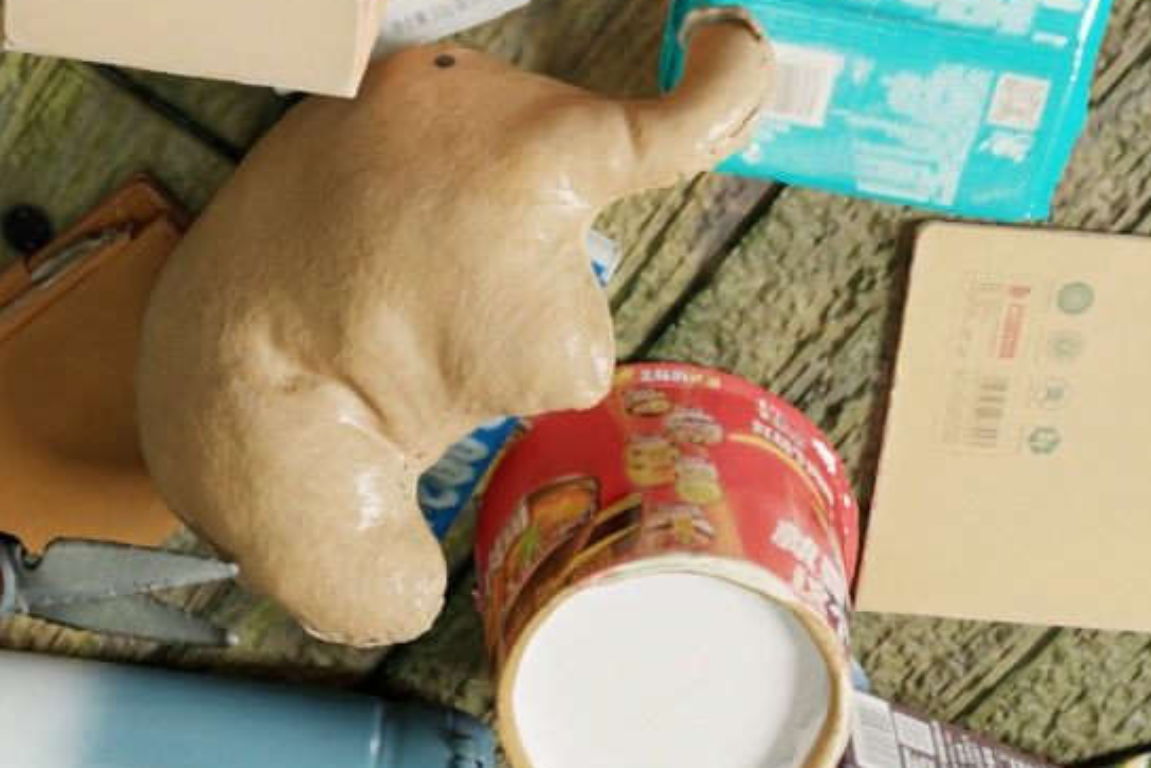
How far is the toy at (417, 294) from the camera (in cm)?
56.6
